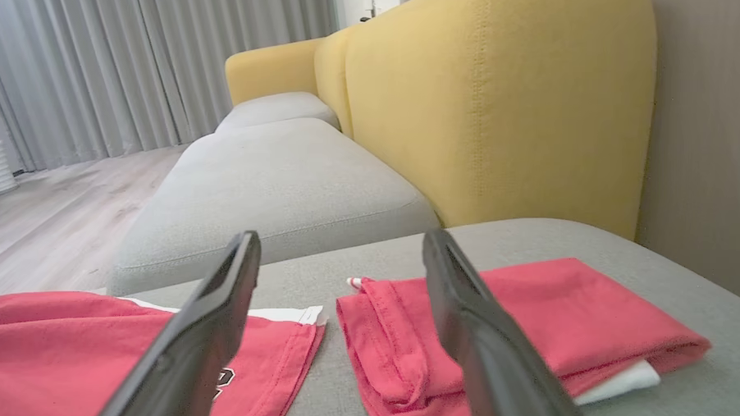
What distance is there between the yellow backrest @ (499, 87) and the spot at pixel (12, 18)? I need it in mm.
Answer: Just about 4025 millimetres.
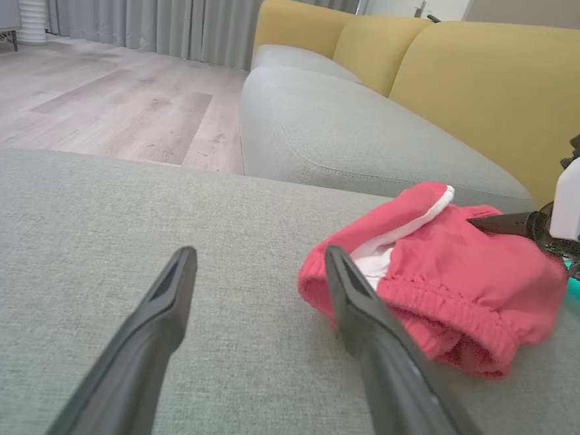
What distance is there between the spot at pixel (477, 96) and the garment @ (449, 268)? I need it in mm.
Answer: Just about 1023 millimetres.
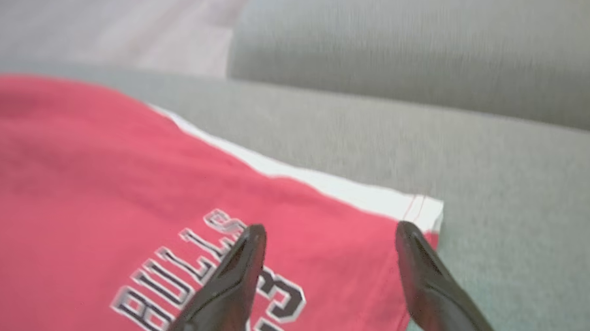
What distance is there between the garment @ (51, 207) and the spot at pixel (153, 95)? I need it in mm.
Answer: Just about 143 millimetres.
